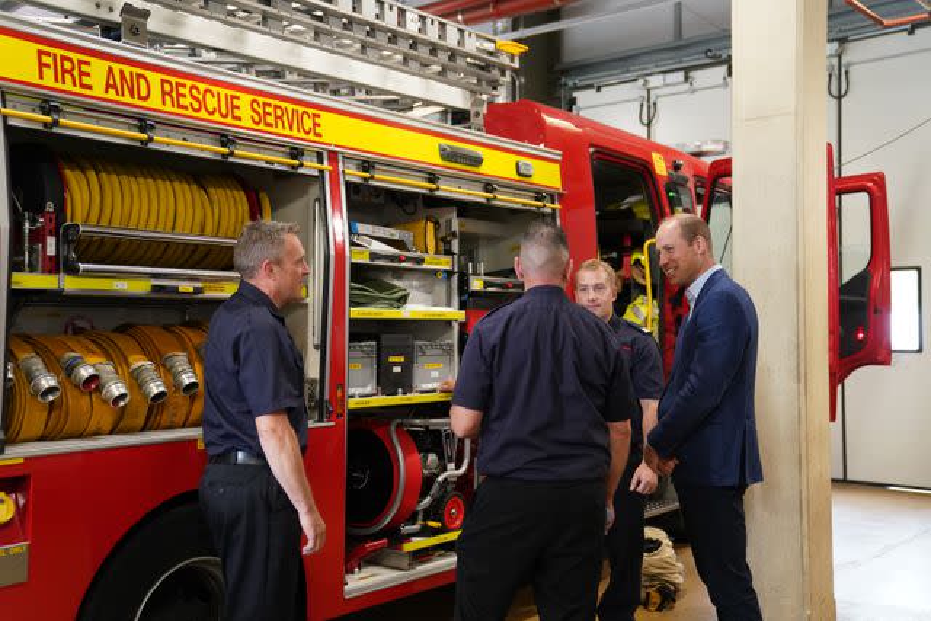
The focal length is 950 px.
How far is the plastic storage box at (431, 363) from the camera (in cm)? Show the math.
Opposite edges: (432, 340), (432, 390)
Physical size ≈ 28.1 cm
Size in pixels = 390 - 340 = 50 px
Depth = focal length * physical size / size in pixels = 950 * 28.1 / 50 = 533.9 cm
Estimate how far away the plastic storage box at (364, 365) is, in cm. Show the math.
Opposite edges: (363, 341), (363, 396)
Physical size ≈ 28.5 cm
Size in pixels = 396 - 341 = 55 px
Depth = focal length * physical size / size in pixels = 950 * 28.5 / 55 = 492.3 cm
